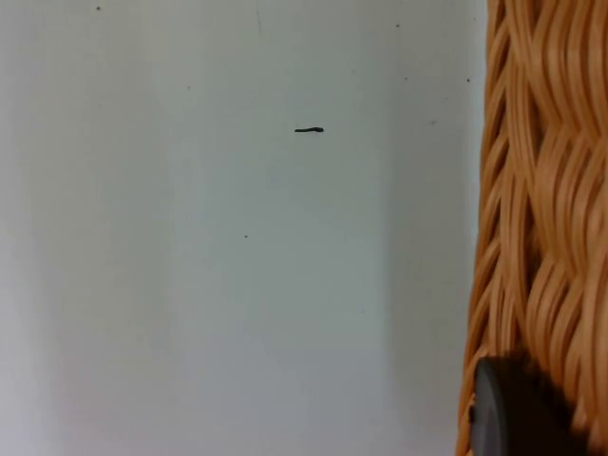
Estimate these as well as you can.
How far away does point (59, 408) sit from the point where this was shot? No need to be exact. about 24 cm
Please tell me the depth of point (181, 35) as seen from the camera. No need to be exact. about 24 cm
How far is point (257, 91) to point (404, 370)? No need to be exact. about 16 cm
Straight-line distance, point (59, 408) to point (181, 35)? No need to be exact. about 16 cm
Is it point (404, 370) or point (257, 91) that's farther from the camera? point (404, 370)
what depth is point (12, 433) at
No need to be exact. about 23 cm
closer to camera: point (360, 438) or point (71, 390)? point (71, 390)
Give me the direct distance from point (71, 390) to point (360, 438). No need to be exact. about 14 cm
